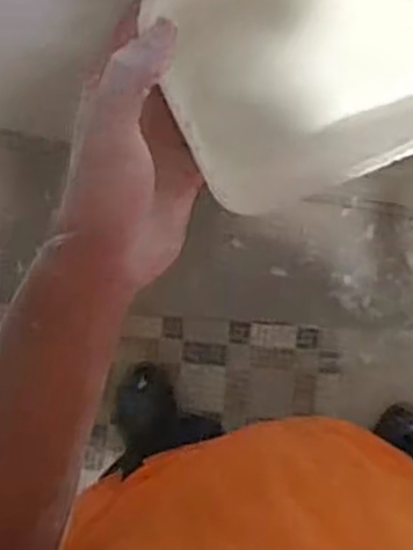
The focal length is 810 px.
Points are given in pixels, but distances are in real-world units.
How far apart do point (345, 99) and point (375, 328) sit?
1.101 metres

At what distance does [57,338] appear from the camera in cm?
39.9

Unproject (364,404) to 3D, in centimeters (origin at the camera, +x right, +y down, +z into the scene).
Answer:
(29.1, 23.7, 151.2)

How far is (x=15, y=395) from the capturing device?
411 mm

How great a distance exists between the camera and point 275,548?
1.219 ft

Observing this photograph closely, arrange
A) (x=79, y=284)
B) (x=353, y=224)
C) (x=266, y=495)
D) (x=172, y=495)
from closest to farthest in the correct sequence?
(x=79, y=284)
(x=266, y=495)
(x=172, y=495)
(x=353, y=224)

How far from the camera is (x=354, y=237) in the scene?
149.2 cm

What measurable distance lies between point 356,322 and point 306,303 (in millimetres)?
97

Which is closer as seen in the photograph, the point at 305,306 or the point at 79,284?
the point at 79,284

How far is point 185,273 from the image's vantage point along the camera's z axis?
1.501 m

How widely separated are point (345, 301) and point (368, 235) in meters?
0.129

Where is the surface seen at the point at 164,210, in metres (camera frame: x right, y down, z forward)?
(-0.021, -0.033, 0.411)

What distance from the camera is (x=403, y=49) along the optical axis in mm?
444

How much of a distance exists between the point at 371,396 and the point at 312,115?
3.703 feet

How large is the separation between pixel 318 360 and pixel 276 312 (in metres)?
0.117

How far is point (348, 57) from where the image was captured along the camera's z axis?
1.461ft

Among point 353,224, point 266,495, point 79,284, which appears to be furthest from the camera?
point 353,224

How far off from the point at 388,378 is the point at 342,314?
14.1cm

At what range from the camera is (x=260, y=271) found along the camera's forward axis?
151.2 centimetres

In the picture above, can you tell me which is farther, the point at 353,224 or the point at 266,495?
the point at 353,224

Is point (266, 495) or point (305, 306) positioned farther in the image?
point (305, 306)

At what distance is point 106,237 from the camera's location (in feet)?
1.260

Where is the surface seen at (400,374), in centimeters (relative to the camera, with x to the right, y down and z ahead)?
(35.5, 18.1, 150.1)
